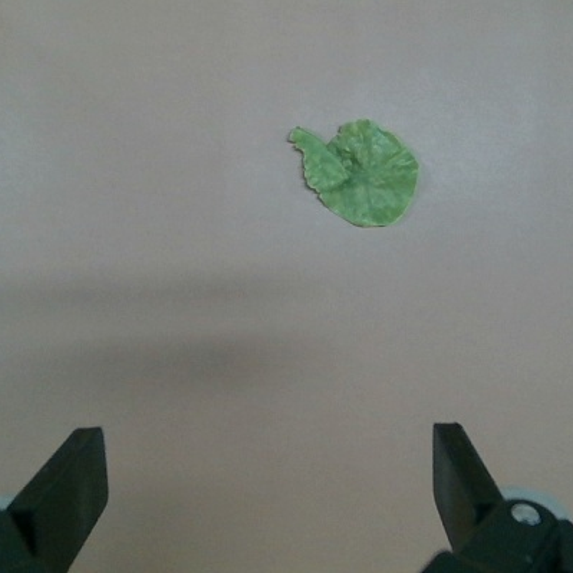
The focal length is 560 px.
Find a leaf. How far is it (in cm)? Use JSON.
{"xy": [364, 174], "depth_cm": 59.3}
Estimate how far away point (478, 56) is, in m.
0.593
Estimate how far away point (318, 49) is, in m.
0.593
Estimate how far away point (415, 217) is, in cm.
60.2
